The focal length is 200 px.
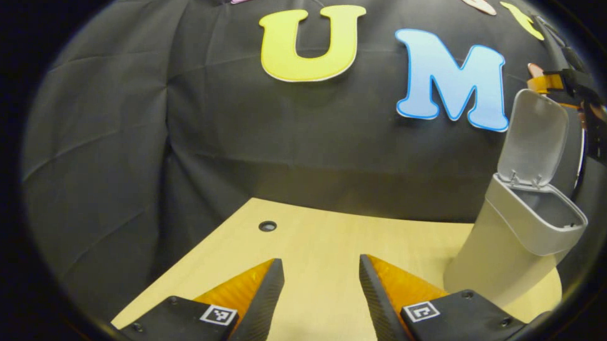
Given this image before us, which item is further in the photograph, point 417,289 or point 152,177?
point 152,177

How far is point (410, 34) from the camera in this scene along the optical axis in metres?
0.373

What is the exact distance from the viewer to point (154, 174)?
28.62 inches

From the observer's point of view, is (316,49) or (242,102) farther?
(242,102)

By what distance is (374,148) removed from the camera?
539mm

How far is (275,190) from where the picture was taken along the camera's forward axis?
27.73 inches

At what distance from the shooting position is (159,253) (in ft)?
2.384

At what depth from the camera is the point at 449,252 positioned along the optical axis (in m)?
0.423

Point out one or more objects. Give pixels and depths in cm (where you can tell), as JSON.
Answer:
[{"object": "grey desktop bin", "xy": [502, 248]}, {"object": "light wooden table", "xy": [318, 317], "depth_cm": 29.9}]

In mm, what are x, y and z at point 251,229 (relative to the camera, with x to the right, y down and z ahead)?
(-167, 211, 595)

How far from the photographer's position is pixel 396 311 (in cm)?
6.2

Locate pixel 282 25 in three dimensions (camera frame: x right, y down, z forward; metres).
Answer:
(-0.079, -0.514, 0.466)

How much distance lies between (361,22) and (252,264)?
0.812 m

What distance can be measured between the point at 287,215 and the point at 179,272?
41.8cm

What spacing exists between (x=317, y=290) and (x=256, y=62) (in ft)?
2.429

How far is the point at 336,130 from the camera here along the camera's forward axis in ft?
1.819

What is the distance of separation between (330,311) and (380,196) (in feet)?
1.361

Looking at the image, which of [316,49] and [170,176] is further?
[170,176]
